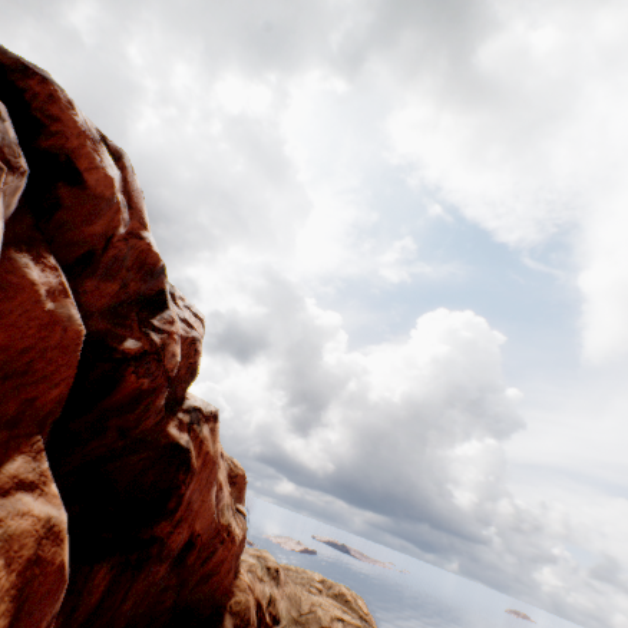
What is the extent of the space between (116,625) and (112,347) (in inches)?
255

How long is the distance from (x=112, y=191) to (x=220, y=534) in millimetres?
10553

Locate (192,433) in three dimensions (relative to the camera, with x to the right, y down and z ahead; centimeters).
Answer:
(-321, 320, 1178)

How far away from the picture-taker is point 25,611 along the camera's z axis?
5.07 metres

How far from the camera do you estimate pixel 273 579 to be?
1860 centimetres

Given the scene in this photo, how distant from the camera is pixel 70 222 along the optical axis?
7.52 m

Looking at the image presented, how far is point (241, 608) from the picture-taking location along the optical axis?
13944 millimetres

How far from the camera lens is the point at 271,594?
56.0ft

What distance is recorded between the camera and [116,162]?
27.2ft

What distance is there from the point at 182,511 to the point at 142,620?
9.81 feet

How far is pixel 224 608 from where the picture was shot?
44.8 feet

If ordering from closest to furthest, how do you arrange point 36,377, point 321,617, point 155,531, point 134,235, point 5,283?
point 5,283, point 36,377, point 134,235, point 155,531, point 321,617

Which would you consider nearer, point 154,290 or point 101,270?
point 101,270

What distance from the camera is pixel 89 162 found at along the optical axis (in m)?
7.29

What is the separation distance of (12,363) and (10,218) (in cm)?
182

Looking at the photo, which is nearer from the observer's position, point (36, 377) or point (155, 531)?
point (36, 377)

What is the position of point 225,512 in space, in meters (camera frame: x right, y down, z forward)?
(-2.99, 6.76, 14.97)

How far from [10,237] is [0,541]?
3.57m

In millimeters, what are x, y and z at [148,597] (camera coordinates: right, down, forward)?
(-4247, 7283, 11104)

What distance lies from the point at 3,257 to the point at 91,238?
2.70 meters

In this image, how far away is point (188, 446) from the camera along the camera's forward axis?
1101 centimetres

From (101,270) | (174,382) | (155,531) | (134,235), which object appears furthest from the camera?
(174,382)

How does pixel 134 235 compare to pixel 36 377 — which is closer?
pixel 36 377
